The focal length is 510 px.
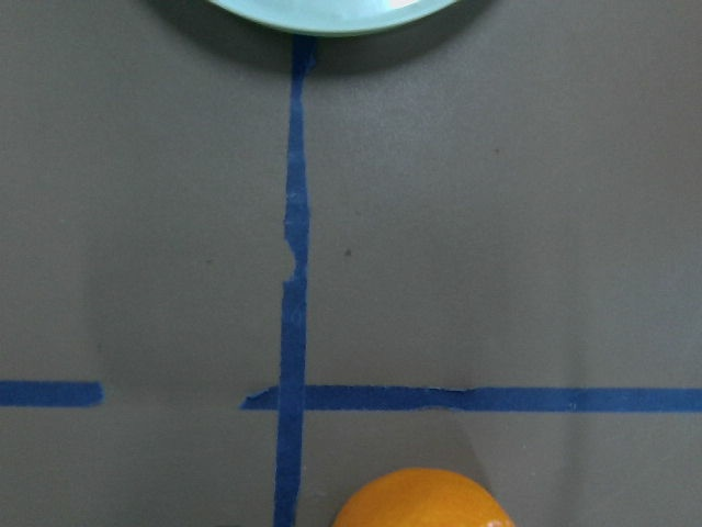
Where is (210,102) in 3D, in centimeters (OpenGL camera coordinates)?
(-5.7, 6.3, -20.2)

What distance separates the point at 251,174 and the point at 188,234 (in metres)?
0.034

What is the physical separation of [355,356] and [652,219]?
136 millimetres

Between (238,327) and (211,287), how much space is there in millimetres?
19

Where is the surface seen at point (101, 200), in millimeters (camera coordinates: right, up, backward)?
(-98, 24, -197)

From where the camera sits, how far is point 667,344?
0.685 feet

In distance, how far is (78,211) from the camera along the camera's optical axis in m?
0.196

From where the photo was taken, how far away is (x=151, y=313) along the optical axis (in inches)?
7.72

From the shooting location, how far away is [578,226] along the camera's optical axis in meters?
0.209

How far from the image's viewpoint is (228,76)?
0.203m

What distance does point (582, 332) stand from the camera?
0.207 metres

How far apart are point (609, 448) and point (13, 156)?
0.262m

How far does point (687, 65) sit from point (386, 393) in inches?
7.44

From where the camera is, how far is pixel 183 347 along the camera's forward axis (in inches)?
7.72

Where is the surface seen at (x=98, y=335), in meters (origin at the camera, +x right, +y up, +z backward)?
(-0.097, -0.028, -0.194)

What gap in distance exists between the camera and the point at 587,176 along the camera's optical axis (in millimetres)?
210

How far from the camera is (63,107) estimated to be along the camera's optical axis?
198 millimetres

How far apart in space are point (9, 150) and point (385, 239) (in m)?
0.150
